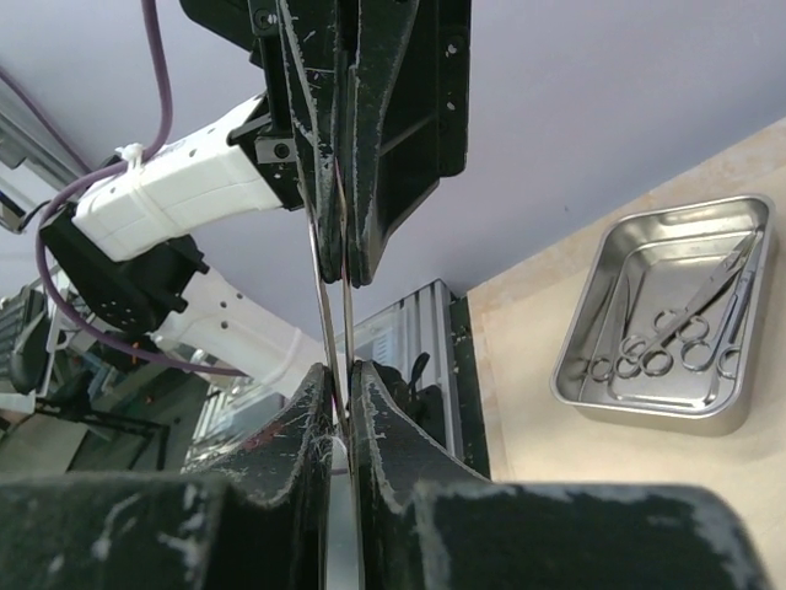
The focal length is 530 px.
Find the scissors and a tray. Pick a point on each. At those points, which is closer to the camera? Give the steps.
Scissors: pixel (642, 350), depth ~ 51.4 cm
Tray: pixel (663, 248), depth ~ 57.5 cm
Comparison: 51.4 < 57.5
Closer: scissors
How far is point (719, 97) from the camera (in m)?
0.631
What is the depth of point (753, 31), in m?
0.583
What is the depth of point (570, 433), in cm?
51.5
